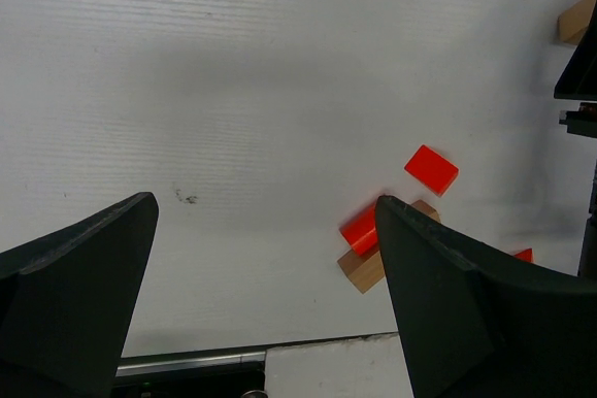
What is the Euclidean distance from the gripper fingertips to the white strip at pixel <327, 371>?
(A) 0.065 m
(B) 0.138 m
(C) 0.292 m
C
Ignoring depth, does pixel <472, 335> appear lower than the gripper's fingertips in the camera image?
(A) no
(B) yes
B
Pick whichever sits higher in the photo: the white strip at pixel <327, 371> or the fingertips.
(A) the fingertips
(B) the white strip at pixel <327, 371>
A
